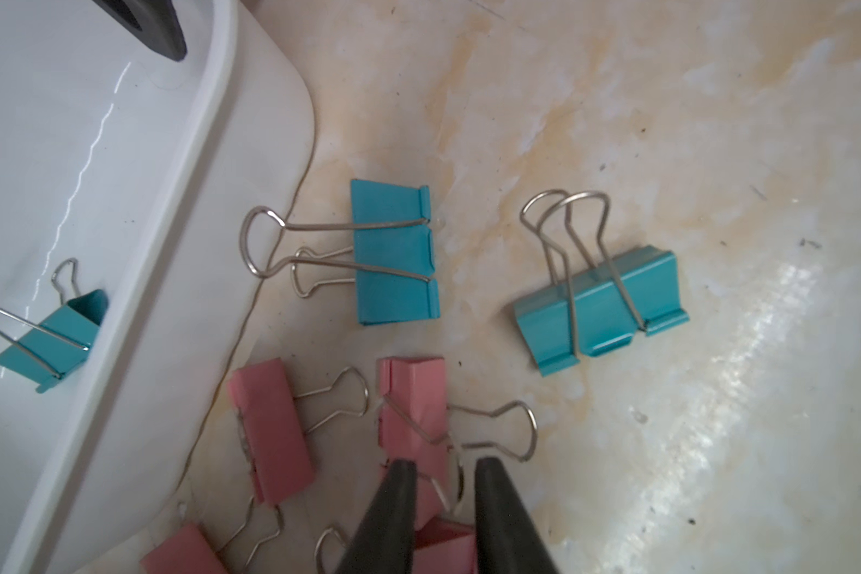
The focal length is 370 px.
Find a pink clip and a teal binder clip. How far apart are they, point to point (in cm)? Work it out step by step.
Pink clip: pixel (258, 384), depth: about 14.8 cm
Teal binder clip: pixel (589, 312), depth: about 11.9 cm
Offset in the image plane: about 12.5 cm
Depth offset = 14.8 - 11.9 = 2.9 cm
Total distance = sqrt(offset in the image plane^2 + depth offset^2) = sqrt(12.5^2 + 2.9^2) = 12.8 cm
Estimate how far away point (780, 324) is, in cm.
11.8
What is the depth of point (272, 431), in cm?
14.6
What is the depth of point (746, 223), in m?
0.12
